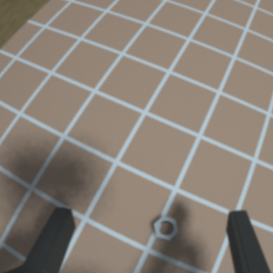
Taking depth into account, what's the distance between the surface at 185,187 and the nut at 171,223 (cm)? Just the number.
2.6
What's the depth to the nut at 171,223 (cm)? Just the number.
16.4
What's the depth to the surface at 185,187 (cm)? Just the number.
17.9
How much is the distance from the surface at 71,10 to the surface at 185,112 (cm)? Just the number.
15.2
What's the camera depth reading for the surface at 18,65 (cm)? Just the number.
22.7
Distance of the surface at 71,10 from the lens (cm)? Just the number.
25.7
